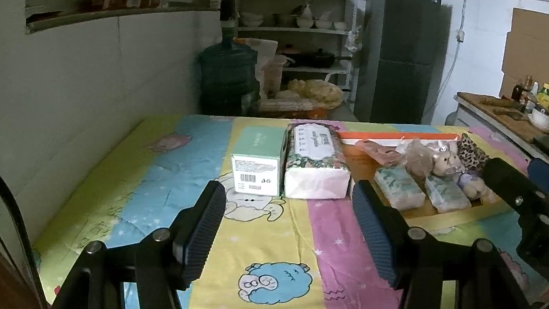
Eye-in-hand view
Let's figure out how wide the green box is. The estimated width of the green box is 6.9 cm.
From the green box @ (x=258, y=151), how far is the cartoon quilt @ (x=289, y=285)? Between the green box @ (x=258, y=151) and the cartoon quilt @ (x=289, y=285), the distance is 17.2 cm.
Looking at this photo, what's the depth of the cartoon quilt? The camera depth at the cartoon quilt is 21.0 cm.
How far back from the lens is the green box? Judging by eye, the green box is 32.0 cm from the camera.
